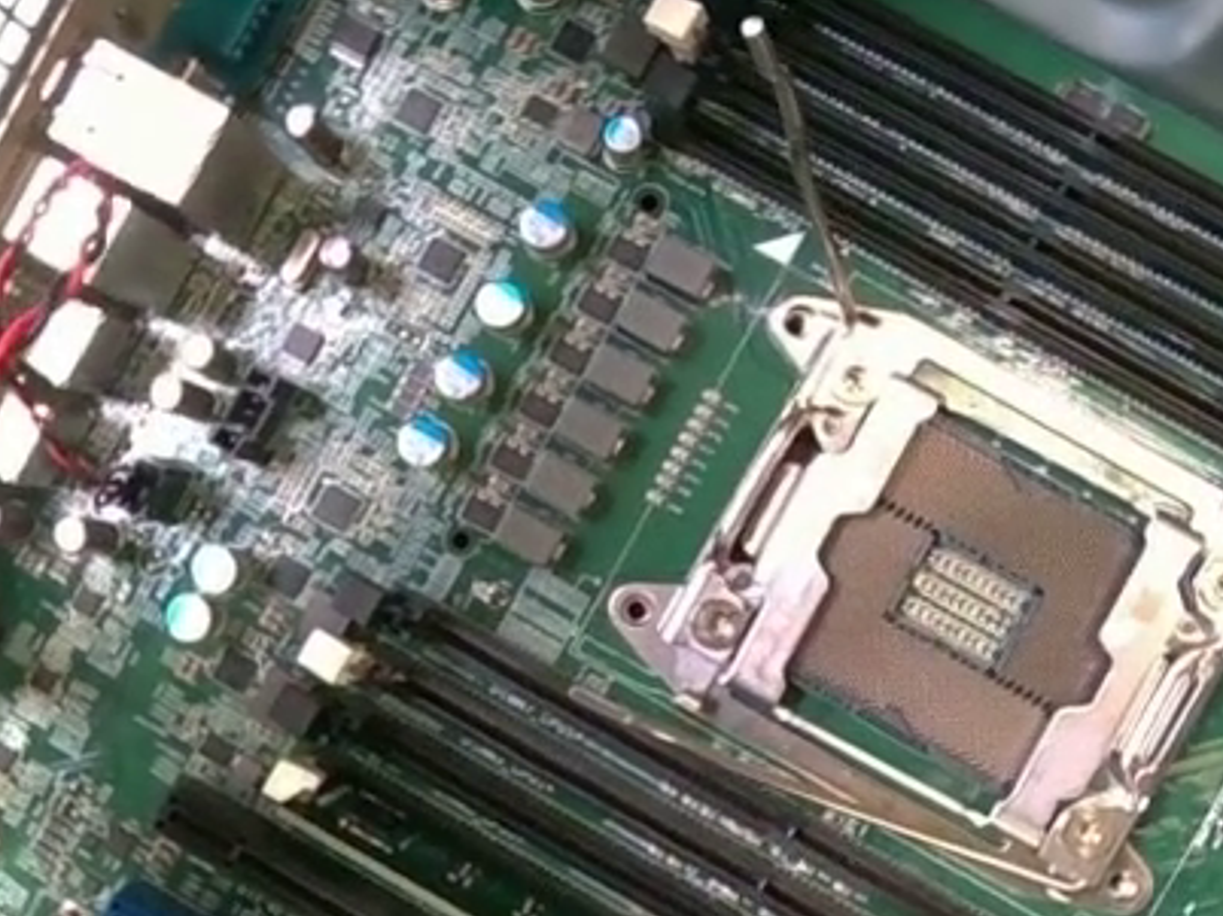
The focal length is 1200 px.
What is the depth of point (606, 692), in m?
0.206
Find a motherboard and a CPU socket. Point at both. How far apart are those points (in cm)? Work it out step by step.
Motherboard: at (1060, 646), depth ≈ 20.0 cm
CPU socket: at (953, 558), depth ≈ 20.3 cm
Offset in the image plane ≈ 2.3 cm
Depth offset = 20.3 - 20.0 = 0.3 cm
Straight-line distance = √(offset in the image plane² + depth offset²) = √(2.3² + 0.3²) = 2.3 cm
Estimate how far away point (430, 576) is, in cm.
20.8
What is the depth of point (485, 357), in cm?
20.8
